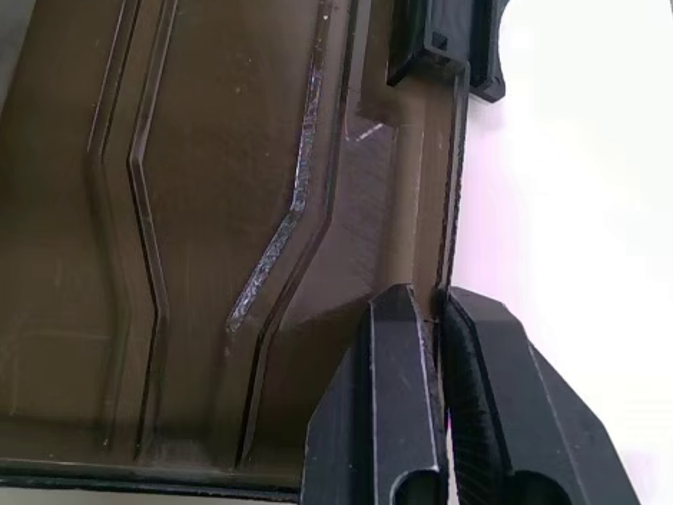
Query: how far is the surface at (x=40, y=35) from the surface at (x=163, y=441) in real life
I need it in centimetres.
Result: About 6.7 cm apart.
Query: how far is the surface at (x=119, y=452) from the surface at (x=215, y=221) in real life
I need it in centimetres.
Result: About 3.8 cm apart.
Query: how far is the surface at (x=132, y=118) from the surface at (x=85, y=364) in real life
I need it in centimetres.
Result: About 4.0 cm apart.
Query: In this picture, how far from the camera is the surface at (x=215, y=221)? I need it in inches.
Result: The camera is 3.7 in from the surface at (x=215, y=221).
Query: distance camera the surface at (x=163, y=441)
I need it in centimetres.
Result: It's 8.2 cm away.
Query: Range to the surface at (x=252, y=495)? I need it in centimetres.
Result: The camera is 8.5 cm from the surface at (x=252, y=495).
